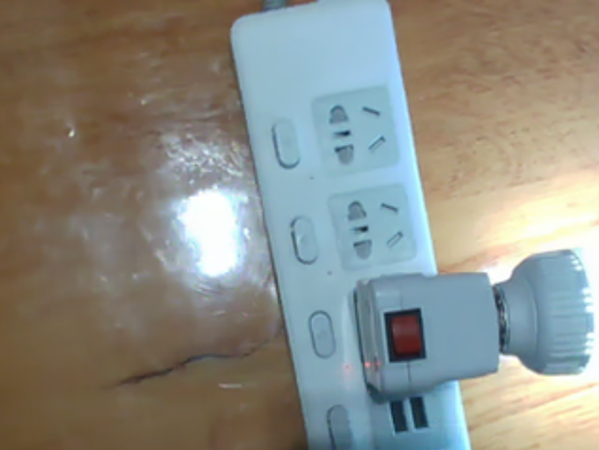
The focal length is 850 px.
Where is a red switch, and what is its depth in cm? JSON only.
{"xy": [403, 322], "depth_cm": 30.8}
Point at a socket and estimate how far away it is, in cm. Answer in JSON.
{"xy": [369, 210], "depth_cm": 36.9}
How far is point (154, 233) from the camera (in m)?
0.398
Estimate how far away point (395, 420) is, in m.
0.373
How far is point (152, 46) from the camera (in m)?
0.396
